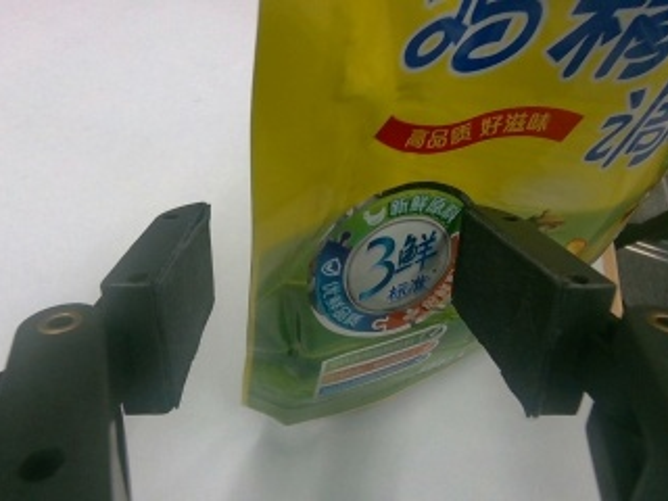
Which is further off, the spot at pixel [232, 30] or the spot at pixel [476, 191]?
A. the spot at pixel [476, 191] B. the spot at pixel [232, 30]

B

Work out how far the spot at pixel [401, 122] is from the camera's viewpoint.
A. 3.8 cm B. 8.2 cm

B

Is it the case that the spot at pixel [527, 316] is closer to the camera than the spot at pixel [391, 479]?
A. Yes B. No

A

